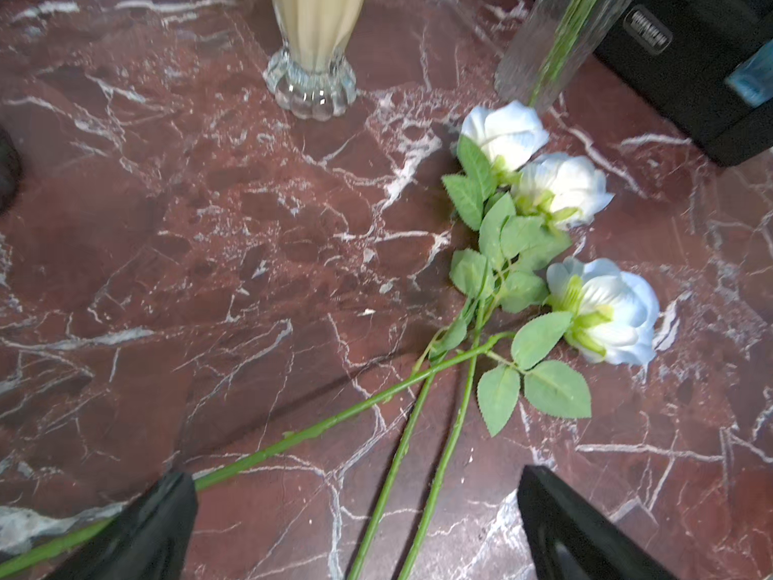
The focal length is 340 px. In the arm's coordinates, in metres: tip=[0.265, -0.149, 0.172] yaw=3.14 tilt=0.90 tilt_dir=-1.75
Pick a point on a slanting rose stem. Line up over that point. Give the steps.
Slanting rose stem: pixel (63, 544)
Where the gripper would land: (307, 460)
Error right in the picture: about -0.140 m
Error up in the picture: about -0.040 m
Picture right, in the arm's axes = (cos(yaw), sin(yaw)) = (cos(3.14), sin(3.14)) = (-1.000, 0.002)
Picture up, in the arm's axes = (-sin(yaw), cos(yaw)) = (-0.002, -1.000)
Move = error right * picture right + error up * picture up = -0.140 * (-1.000, 0.002) + (-0.040) * (-0.002, -1.000) = (0.140, 0.040) m
Goal = tip + move = (0.265, -0.149) + (0.140, 0.040) = (0.405, -0.109) m
Distance to move = sqrt(0.140^2 + 0.040^2) = 0.146 m
Already lined up (within 0.02 m)? 0.146 >= 0.02, so no
